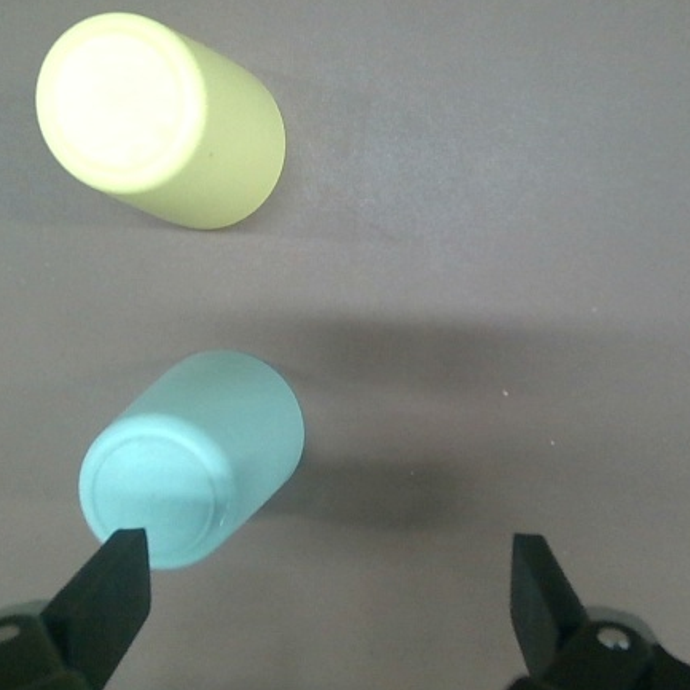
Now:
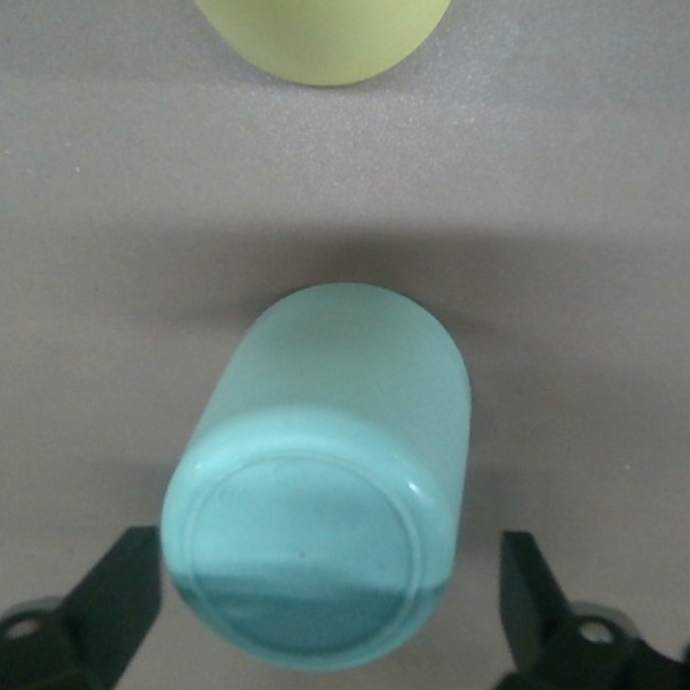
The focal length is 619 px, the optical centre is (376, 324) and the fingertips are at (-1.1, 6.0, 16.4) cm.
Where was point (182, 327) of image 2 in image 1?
[115, 378]
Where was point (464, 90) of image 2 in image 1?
[289, 230]
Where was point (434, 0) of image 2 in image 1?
[266, 182]
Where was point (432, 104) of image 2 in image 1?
[270, 239]
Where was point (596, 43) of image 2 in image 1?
[368, 203]
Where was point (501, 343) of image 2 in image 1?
[321, 388]
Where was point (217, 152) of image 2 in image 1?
[139, 268]
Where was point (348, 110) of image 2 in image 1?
[218, 243]
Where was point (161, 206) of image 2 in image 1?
[104, 301]
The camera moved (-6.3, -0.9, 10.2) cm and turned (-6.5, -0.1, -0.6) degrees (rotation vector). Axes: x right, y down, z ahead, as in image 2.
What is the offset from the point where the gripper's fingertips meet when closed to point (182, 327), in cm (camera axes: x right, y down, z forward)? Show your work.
In image 1: (115, 378)
Lens distortion: small
Corrected for the turn = (115, 378) rotated by (6.5, 0.1, 0.6) degrees = (117, 305)
Parallax in x = 117 - 182 = -65 px
Pixels from centre = 117 - 376 = -259 px
Depth = (focal length * move right - pixels from centre * move ahead) / parallax = (619 * (-6.3) - (-259) * 10.2) / (-65) = (-3899.7 - (-2641.8)) / (-65) = -1257.9 / (-65) = 19.4 cm
Right of the camera = (x - centre x) * depth / focal length = (182 - 376) * 19.4 / 619 = -6.1 cm
Down from the camera = (y - centre y) * depth / focal length = (327 - 324) * 19.4 / 619 = 0.1 cm
From the fingertips = (right, down, depth) - fingertips = (-6.1, 0.1, 19.4) - (-1.1, 6.0, 16.4) = (-5.0, -5.9, 3.0) cm
Between the fingers? no
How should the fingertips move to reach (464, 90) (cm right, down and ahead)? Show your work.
In image 1: (289, 230)
Lens distortion: small
Corrected for the turn = (289, 230) rotated by (6.5, 0.1, 0.6) degrees = (289, 156)
Parallax in x = 289 - 464 = -175 px
Pixels from centre = 289 - 376 = -87 px
Depth = (focal length * move right - pixels from centre * move ahead) / parallax = (619 * (-6.3) - (-87) * 10.2) / (-175) = (-3899.7 - (-887.4)) / (-175) = -3012.3 / (-175) = 17.2 cm
Right of the camera = (x - centre x) * depth / focal length = (464 - 376) * 17.2 / 619 = 2.4 cm
Down from the camera = (y - centre y) * depth / focal length = (90 - 324) * 17.2 / 619 = -6.5 cm
From the fingertips = (right, down, depth) - fingertips = (2.4, -6.5, 17.2) - (-1.1, 6.0, 16.4) = (3.5, -12.5, 0.8) cm
Between the fingers? no
